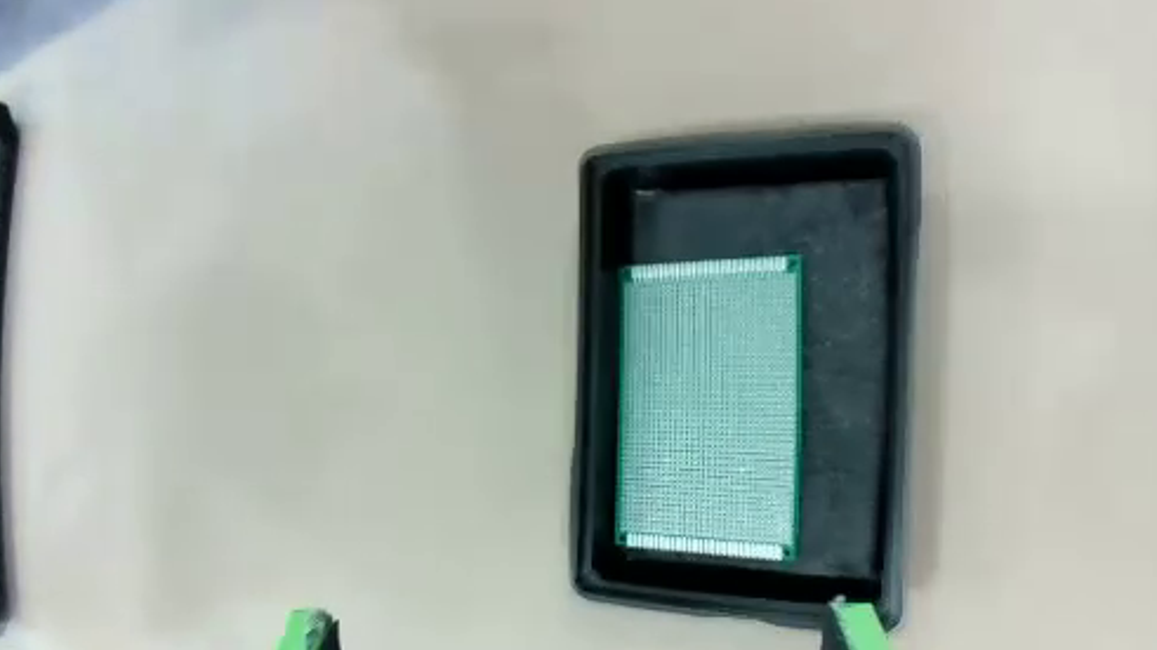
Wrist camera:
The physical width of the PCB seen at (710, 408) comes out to 7.7 centimeters.
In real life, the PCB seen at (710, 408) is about 12.3 centimeters long.
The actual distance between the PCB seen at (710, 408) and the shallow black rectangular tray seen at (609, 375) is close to 4.5 centimeters.
